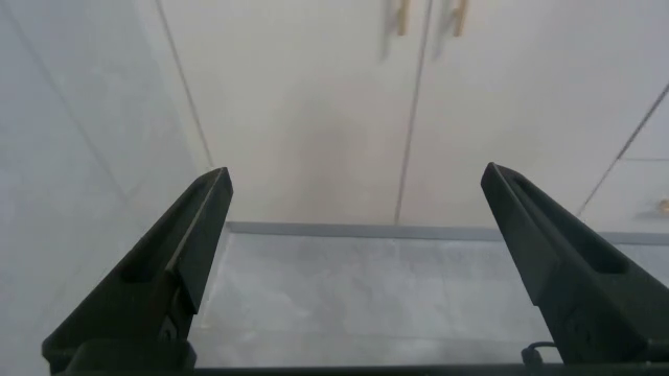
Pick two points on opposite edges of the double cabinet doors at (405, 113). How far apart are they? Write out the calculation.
Real span ≈ 74.6 cm
Edges: (197, 113), (644, 113)
Apparent span = 644 - 197 = 447 px
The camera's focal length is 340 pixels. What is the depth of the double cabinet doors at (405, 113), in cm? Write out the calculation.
Distance from the camera = focal length * real span / apparent span = 340 * 74.6 / 447 = 56.7 cm
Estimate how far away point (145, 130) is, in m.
0.52
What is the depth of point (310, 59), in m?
0.51
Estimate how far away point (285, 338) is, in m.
0.71
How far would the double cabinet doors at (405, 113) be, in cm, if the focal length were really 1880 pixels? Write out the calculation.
Distance from the camera = focal length * real span / apparent span = 1880 * 74.6 / 447 = 313.8 cm
